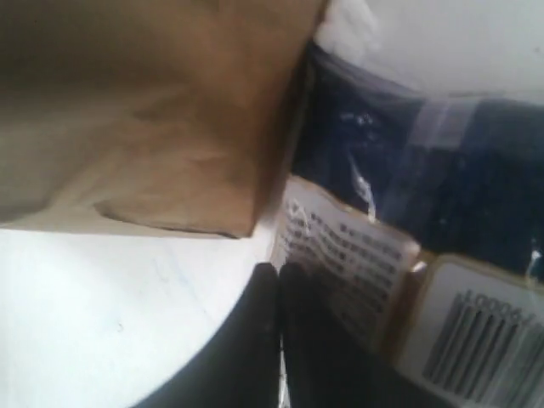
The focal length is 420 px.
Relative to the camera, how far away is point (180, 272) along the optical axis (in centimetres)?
18.0

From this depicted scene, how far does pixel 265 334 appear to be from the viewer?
82mm

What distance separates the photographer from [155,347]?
196 millimetres

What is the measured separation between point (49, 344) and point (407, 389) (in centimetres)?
26.1

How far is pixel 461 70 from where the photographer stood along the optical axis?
0.110 metres

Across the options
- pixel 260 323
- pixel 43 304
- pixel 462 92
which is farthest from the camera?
pixel 43 304

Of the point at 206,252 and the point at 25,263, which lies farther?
the point at 25,263

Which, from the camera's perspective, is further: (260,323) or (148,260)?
(148,260)

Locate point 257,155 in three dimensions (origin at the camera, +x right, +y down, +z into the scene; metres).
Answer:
(-0.004, -0.009, 0.120)

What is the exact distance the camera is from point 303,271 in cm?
11.1

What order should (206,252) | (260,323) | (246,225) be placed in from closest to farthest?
(260,323)
(246,225)
(206,252)

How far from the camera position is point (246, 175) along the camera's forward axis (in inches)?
4.81

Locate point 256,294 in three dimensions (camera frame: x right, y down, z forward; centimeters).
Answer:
(-0.4, 2.5, 9.8)

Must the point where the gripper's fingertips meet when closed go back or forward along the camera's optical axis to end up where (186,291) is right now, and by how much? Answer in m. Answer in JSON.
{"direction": "forward", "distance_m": 0.059}

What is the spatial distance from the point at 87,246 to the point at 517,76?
205 mm

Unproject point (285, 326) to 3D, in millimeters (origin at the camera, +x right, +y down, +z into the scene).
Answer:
(3, 31, 94)

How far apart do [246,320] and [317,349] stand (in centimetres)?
1.8

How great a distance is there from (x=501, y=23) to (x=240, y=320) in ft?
0.308

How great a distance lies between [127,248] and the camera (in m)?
0.201

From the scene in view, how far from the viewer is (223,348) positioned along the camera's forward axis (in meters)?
0.077

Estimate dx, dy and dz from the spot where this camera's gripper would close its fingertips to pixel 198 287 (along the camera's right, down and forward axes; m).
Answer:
(-0.032, 0.009, 0.054)

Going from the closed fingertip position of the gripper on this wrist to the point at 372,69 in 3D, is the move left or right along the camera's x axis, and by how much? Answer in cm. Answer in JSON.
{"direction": "right", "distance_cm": 2.8}

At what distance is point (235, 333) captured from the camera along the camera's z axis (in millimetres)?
82

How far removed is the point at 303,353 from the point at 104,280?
6.62 inches

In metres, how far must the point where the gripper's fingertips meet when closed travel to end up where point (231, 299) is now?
0.048

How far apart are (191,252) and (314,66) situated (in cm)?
9.3

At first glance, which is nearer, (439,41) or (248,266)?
(439,41)
